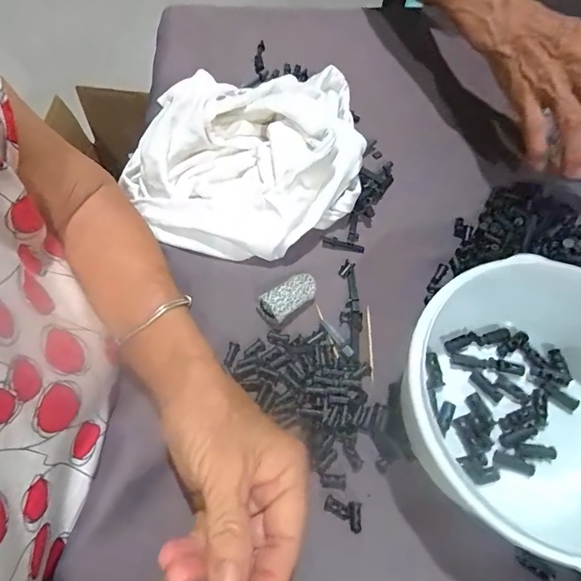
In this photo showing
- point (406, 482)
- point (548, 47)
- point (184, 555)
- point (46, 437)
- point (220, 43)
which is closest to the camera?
point (184, 555)

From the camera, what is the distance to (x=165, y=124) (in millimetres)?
363

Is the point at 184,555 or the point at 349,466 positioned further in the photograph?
the point at 349,466

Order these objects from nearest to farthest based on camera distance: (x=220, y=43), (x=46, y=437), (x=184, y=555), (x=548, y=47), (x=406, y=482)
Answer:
1. (x=184, y=555)
2. (x=46, y=437)
3. (x=406, y=482)
4. (x=548, y=47)
5. (x=220, y=43)

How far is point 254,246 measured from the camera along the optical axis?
0.33 meters

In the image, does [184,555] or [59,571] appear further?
[59,571]

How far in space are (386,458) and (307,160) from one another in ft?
0.73

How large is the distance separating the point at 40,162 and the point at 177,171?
10.1cm

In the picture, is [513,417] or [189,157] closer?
[513,417]

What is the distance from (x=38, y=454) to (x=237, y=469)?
0.359 ft

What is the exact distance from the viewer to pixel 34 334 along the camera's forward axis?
222 mm

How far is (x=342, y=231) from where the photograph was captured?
0.36m

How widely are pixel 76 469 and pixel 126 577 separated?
2.75 inches

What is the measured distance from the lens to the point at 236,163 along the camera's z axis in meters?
0.36

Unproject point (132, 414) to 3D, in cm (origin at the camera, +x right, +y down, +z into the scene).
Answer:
(-10.5, 8.3, 28.2)

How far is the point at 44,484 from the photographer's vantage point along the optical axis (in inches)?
9.04

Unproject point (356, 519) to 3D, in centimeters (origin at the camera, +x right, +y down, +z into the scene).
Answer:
(4.1, 14.3, 26.3)

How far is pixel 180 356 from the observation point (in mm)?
248

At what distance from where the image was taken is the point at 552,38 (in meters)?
0.32

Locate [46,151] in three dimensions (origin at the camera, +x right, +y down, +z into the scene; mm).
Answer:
(-169, -96, 293)

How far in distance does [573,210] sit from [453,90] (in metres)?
0.19

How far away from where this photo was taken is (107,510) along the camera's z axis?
26.5cm

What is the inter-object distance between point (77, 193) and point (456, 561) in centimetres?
35.5
